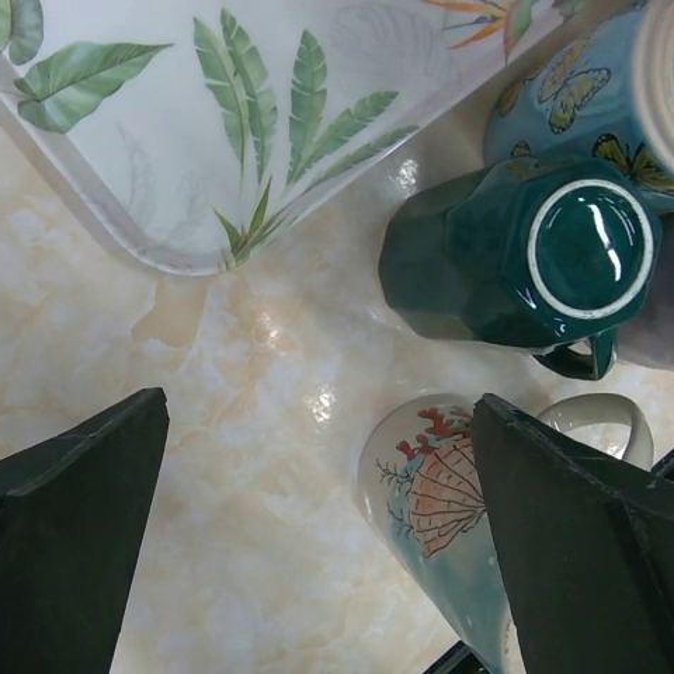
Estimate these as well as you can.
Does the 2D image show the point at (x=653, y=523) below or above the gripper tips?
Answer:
below
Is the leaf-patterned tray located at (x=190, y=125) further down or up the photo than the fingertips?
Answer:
up
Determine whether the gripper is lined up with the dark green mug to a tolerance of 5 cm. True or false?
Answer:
false
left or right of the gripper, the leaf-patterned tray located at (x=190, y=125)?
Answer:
left
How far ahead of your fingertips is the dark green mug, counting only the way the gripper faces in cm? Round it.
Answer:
5 cm
